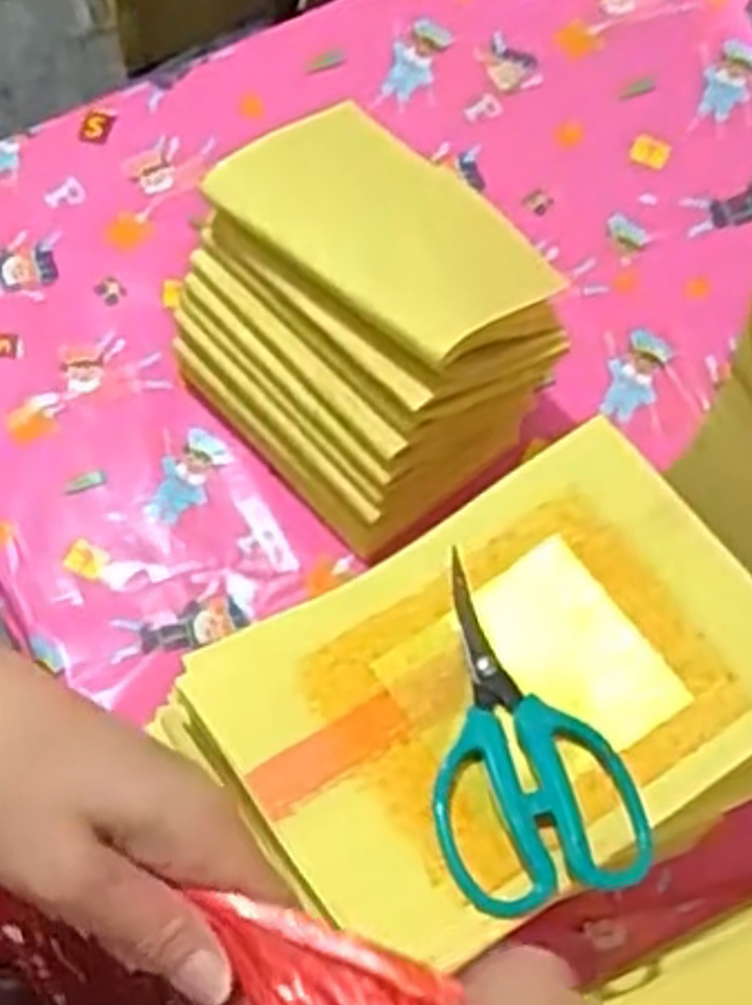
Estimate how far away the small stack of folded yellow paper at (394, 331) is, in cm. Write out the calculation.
Edge pixels: (216, 165), (512, 457)
Actual size ≈ 21.4 cm
Apparent size = sqrt((512 - 216)^2 + (457 - 165)^2) = 416 px
Focal length ≈ 1300 px
Distance = focal length * actual size / apparent size = 1300 * 21.4 / 416 = 66.9 cm
